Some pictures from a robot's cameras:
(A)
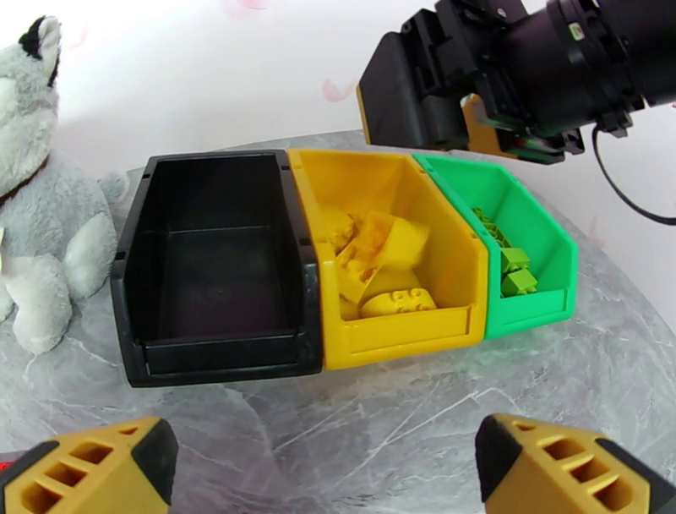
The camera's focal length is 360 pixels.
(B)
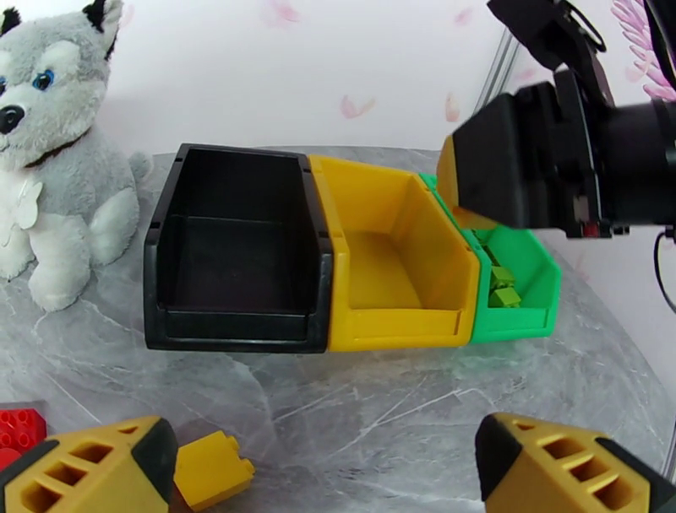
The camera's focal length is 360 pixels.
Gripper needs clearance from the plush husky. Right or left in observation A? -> right
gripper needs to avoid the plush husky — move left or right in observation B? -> right
